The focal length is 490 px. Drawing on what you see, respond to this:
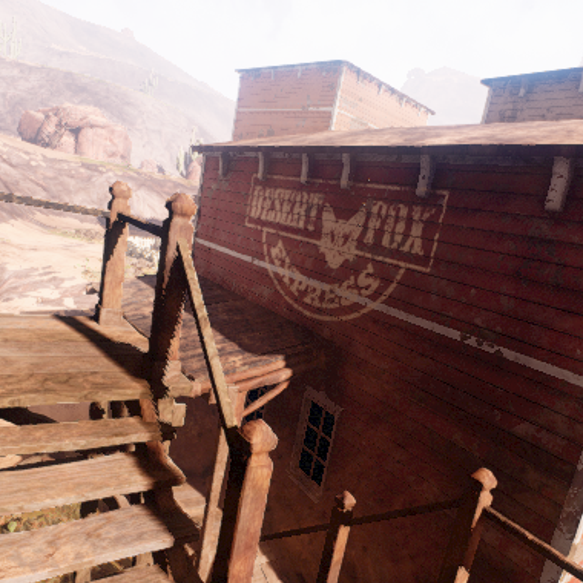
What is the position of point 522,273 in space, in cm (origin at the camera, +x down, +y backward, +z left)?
(-18, -516, -247)

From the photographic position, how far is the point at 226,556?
223cm

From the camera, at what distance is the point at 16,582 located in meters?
2.13

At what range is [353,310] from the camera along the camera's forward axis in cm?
735

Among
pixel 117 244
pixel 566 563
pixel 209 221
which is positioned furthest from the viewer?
pixel 209 221

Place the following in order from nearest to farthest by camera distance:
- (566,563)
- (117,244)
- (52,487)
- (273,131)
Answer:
(52,487)
(566,563)
(117,244)
(273,131)

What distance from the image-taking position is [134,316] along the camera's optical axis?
8955 millimetres

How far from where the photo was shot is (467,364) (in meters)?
5.62

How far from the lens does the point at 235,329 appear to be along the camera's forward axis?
8264 millimetres

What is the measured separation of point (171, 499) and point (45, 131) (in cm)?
6035

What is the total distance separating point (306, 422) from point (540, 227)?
15.9 ft

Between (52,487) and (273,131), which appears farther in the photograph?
(273,131)

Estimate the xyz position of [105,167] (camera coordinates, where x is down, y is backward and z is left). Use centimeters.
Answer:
(-1089, -4642, 1666)

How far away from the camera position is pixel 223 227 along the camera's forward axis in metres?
11.1

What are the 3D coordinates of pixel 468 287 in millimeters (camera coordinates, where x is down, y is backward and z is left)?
(-30, -5719, -2099)

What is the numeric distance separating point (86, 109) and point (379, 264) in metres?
58.4

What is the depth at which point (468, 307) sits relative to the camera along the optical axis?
569cm

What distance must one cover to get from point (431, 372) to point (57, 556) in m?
4.74

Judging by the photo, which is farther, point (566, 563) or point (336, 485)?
point (336, 485)

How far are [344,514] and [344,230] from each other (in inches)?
175

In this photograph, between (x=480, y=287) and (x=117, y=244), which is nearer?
(x=117, y=244)

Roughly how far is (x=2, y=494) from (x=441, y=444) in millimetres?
4818

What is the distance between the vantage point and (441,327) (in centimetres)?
597
